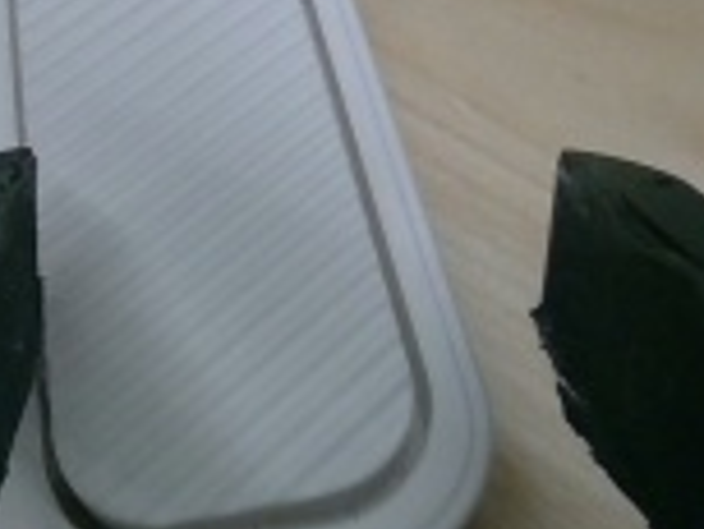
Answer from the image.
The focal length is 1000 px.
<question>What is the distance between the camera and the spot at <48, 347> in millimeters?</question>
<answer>110 mm</answer>
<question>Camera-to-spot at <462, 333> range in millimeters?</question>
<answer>118 mm</answer>
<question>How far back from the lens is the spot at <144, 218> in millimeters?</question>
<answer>119 mm</answer>
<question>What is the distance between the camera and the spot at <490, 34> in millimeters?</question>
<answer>152 mm</answer>
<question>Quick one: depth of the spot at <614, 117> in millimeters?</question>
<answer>146 mm</answer>
